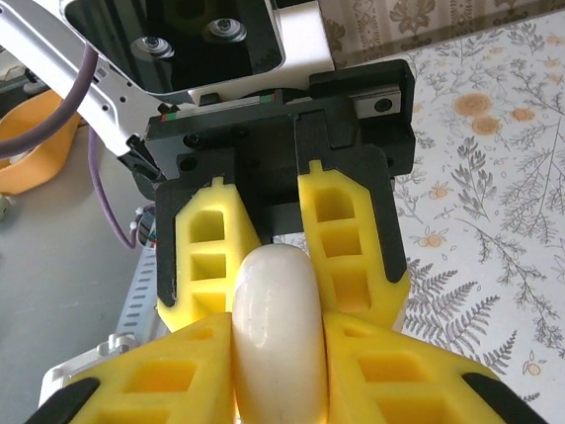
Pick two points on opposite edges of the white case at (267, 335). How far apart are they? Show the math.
Physical span ≈ 1.9 cm
Opposite edges: (233, 337), (323, 332)
Span in the image = √((323 − 233)² + (337 − 332)²) = 90 px
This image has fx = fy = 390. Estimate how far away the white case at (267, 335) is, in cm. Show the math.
Distance = focal length × physical span ÷ span in the image = 390 × 1.9 ÷ 90 = 8.2 cm
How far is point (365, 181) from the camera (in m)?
0.108
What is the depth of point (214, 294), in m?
0.107
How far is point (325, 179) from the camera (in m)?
0.110
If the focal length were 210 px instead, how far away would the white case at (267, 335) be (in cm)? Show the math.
Distance = focal length × physical span ÷ span in the image = 210 × 1.9 ÷ 90 = 4.4 cm
